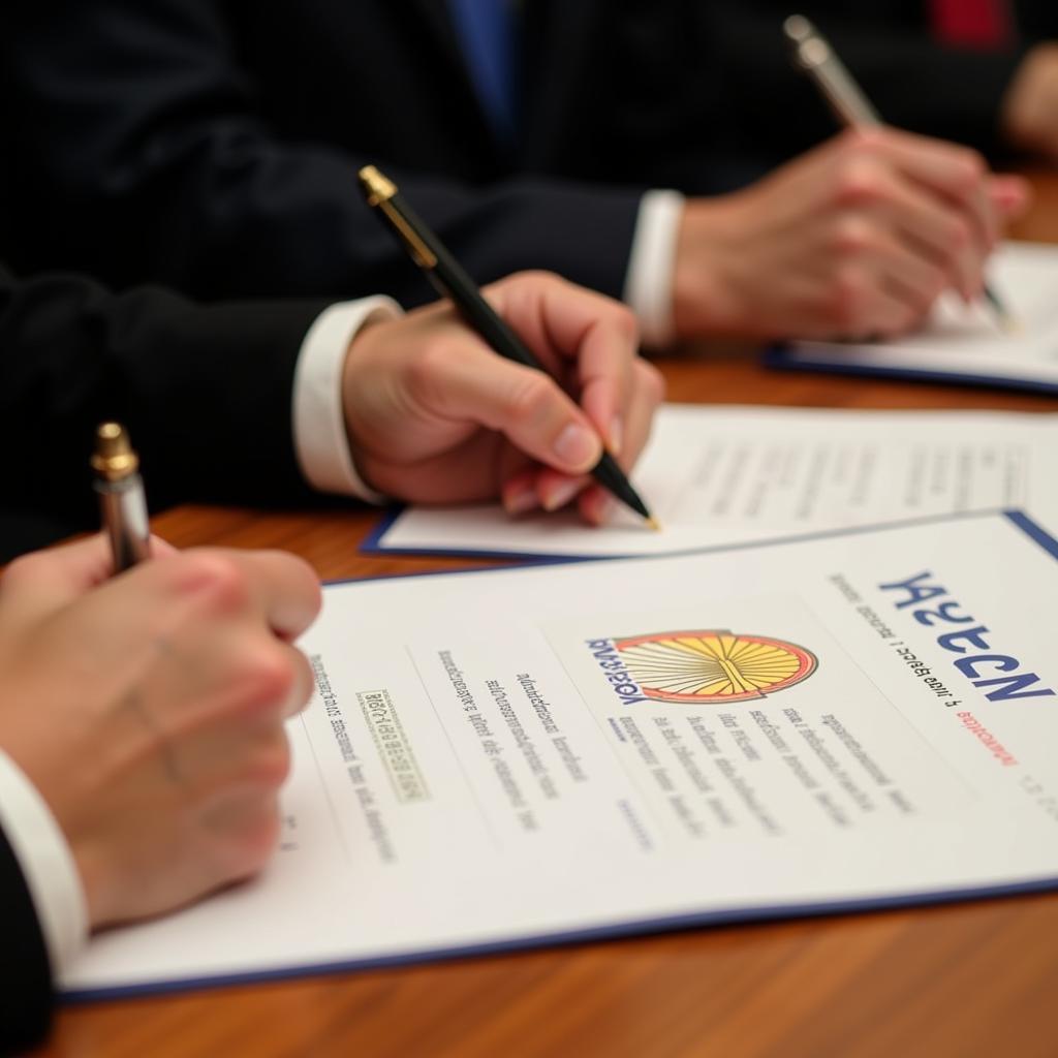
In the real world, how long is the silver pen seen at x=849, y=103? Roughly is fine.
153 millimetres
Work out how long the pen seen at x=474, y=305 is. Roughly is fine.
139 millimetres
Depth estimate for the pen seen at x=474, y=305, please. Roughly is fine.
622 millimetres
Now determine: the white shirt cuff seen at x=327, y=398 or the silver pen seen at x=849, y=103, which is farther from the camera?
The silver pen
